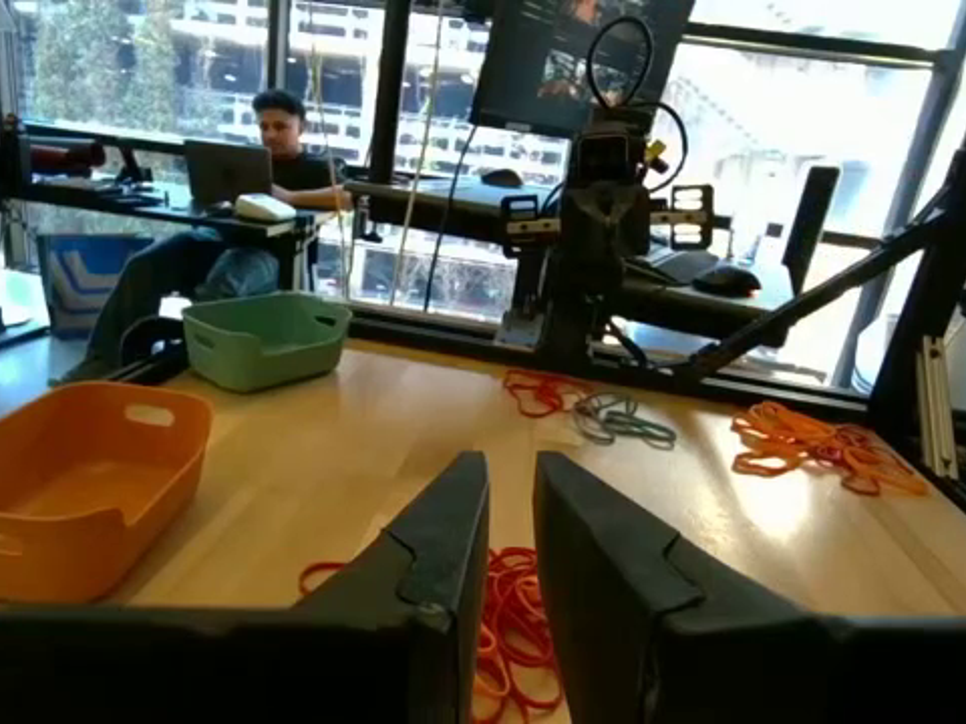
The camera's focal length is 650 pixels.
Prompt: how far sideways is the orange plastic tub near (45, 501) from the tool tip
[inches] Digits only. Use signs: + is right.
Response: -9.9

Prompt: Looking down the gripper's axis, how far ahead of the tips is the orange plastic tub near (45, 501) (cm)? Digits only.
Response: 24.0

